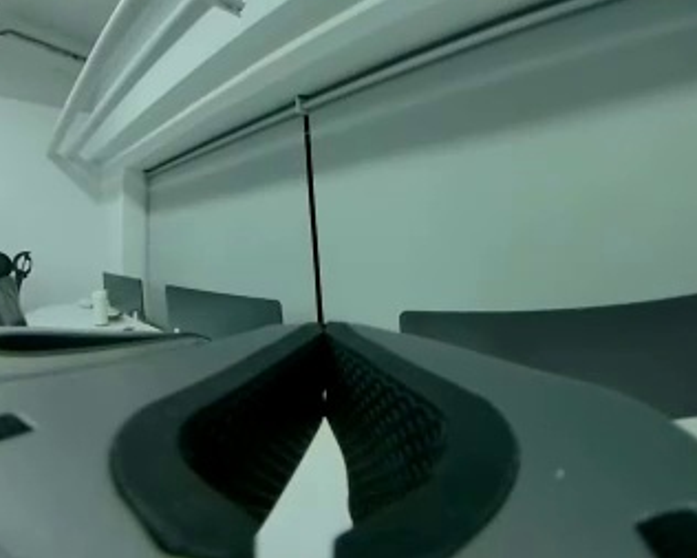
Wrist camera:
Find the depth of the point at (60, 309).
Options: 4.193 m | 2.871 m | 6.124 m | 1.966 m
1.966 m
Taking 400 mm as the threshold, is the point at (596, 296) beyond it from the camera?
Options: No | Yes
Yes
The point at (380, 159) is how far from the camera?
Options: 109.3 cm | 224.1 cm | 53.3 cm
109.3 cm
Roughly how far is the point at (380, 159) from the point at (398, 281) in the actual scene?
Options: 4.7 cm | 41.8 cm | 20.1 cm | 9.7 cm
41.8 cm
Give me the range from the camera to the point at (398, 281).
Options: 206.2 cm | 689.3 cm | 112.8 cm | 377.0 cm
112.8 cm
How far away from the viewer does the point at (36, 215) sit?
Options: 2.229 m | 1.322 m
2.229 m
